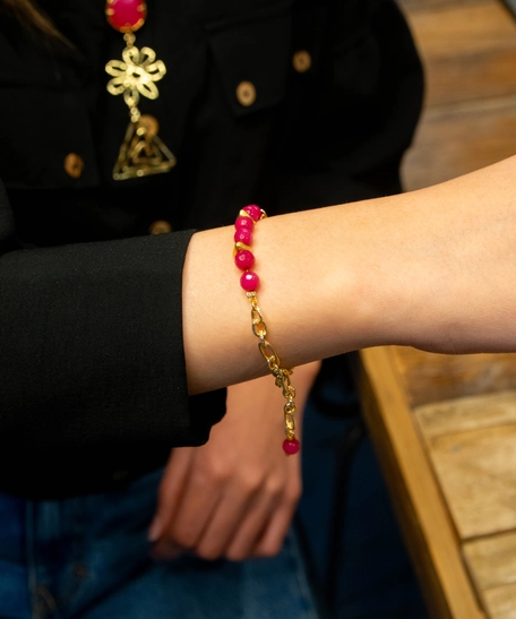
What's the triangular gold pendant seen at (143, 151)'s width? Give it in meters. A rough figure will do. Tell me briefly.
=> Around 0.03 m across.
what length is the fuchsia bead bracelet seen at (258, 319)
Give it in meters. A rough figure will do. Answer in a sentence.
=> That's around 0.09 m.
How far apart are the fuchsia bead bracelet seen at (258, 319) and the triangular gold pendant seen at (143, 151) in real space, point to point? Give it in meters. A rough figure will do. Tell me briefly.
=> Around 0.14 m, point to point.
